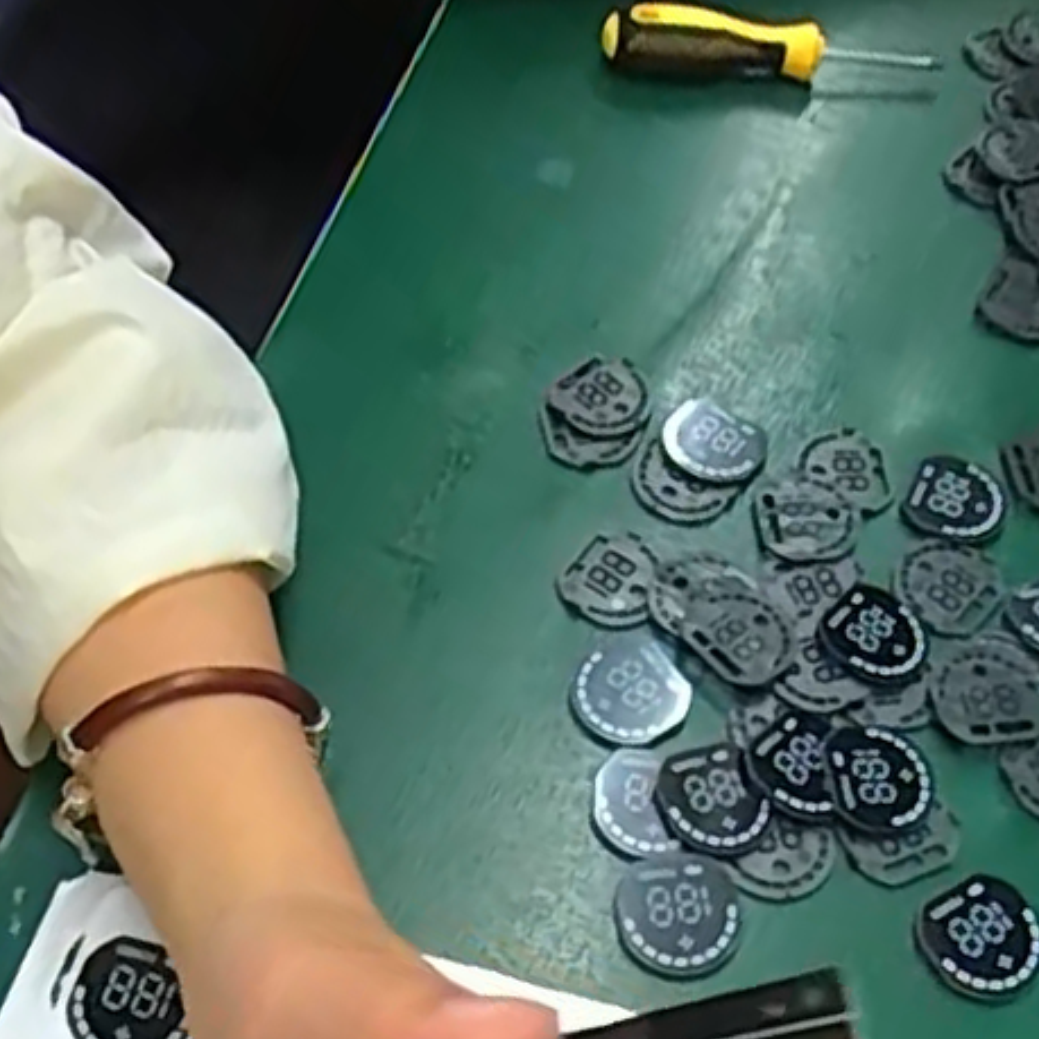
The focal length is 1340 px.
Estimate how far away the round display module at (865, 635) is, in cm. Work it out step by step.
Endpoints: (833, 603), (918, 677)
Actual size ≈ 3.2 cm
Apparent size = √((918 − 833)² + (677 − 603)²) = 113 px
Distance from the camera = focal length × actual size ÷ apparent size = 1340 × 3.2 ÷ 113 = 37.9 cm
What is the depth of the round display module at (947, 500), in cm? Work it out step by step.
Endpoints: (900, 505), (1007, 505)
Actual size ≈ 3.2 cm
Apparent size = 1007 − 900 = 107 px
Distance from the camera = focal length × actual size ÷ apparent size = 1340 × 3.2 ÷ 107 = 40.1 cm
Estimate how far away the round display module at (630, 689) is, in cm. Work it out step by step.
Endpoints: (569, 692), (693, 692)
Actual size ≈ 3.4 cm
Apparent size = 693 − 569 = 124 px
Distance from the camera = focal length × actual size ÷ apparent size = 1340 × 3.4 ÷ 124 = 36.7 cm
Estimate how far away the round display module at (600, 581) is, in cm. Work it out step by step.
Endpoints: (555, 583), (654, 582)
Actual size ≈ 2.8 cm
Apparent size = √((654 − 555)² + (583 − 582)²) = 99 px
Distance from the camera = focal length × actual size ÷ apparent size = 1340 × 2.8 ÷ 99 = 37.9 cm
